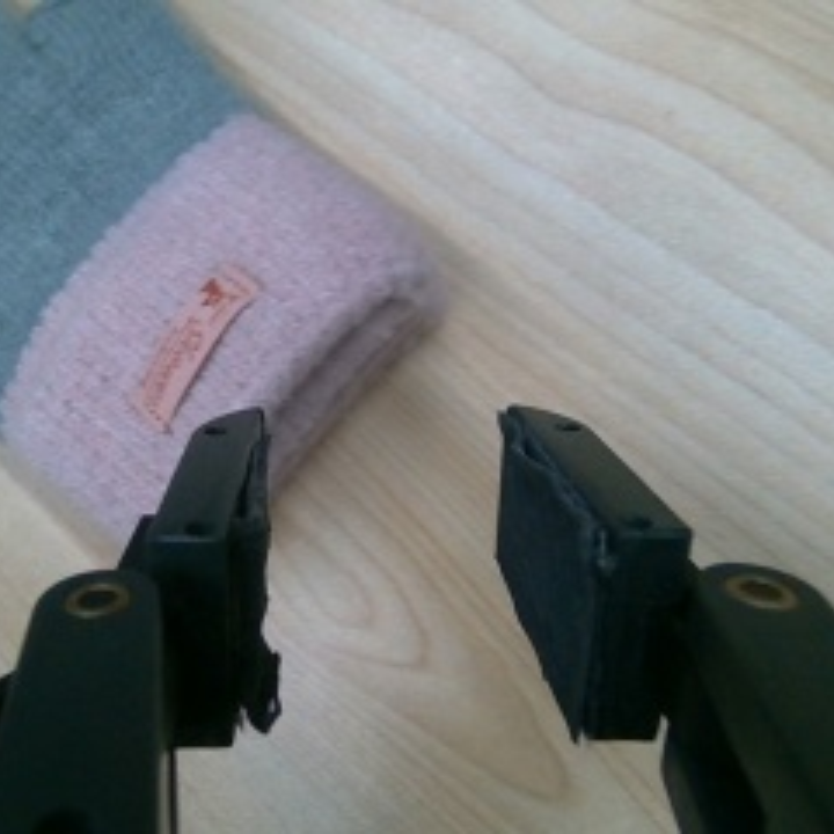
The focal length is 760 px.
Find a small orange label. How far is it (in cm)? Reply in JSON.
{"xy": [196, 342], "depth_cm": 14.9}
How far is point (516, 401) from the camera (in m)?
0.16
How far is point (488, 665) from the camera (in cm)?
15.2
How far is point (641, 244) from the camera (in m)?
0.16
